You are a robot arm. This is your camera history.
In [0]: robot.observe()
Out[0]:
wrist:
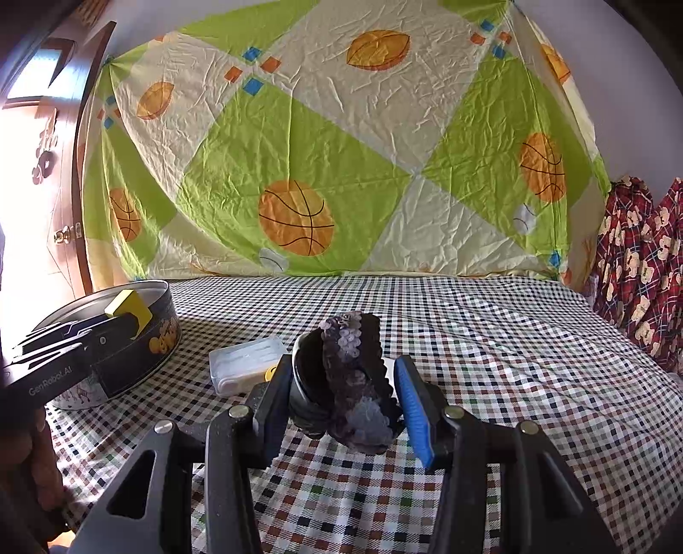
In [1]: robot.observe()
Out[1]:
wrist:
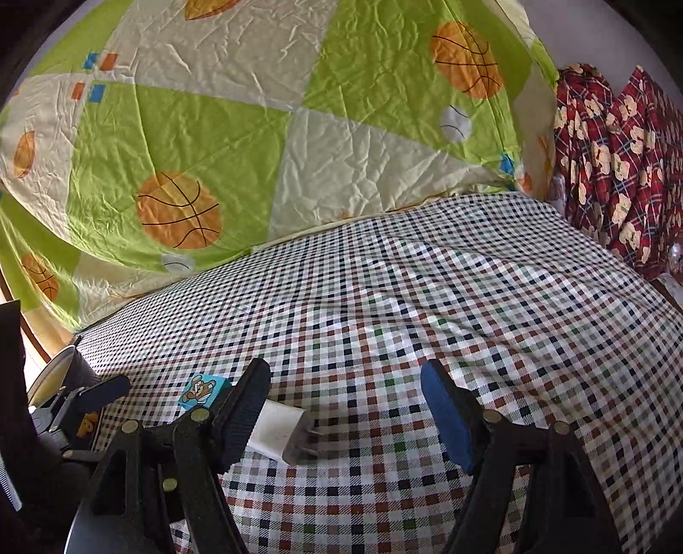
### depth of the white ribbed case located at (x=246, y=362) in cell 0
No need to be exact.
Its depth is about 23 cm.

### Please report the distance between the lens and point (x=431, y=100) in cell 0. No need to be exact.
39 cm.

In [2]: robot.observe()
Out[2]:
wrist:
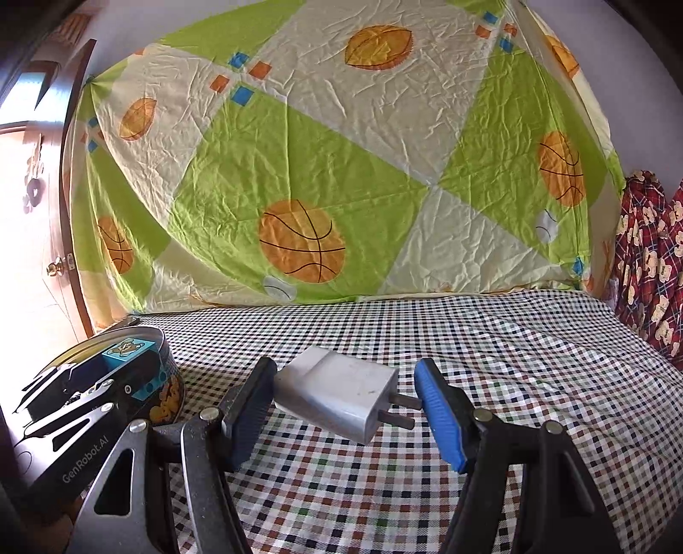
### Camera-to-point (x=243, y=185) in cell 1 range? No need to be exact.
That's 36 cm.

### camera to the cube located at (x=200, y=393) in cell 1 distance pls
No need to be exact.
Estimated at 16 cm.

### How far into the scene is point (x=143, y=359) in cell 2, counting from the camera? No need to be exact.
About 12 cm.

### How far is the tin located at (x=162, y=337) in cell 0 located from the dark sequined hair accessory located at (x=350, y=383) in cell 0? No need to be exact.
roughly 26 cm

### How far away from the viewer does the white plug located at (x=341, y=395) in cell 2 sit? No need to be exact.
It's roughly 10 cm from the lens.

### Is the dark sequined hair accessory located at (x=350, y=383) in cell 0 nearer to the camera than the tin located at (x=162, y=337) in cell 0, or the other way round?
That would be the dark sequined hair accessory.

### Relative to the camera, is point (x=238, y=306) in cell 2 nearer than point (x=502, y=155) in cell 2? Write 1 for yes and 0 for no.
0

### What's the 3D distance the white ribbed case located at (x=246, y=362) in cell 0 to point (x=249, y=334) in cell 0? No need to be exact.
About 10 cm.

